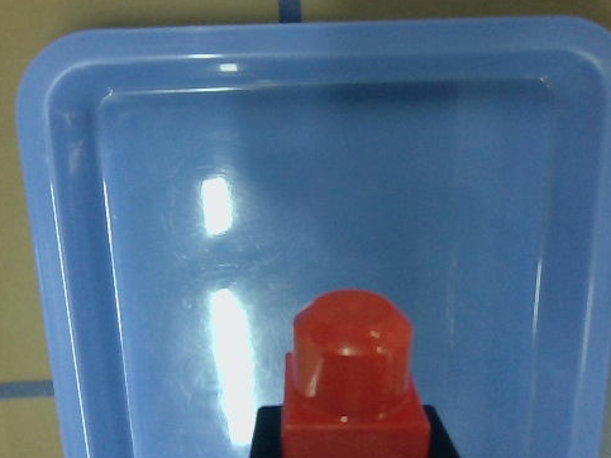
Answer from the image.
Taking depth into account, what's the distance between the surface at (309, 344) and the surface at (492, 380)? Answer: 217 mm
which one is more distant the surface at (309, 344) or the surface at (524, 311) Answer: the surface at (524, 311)
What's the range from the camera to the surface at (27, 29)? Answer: 265 mm
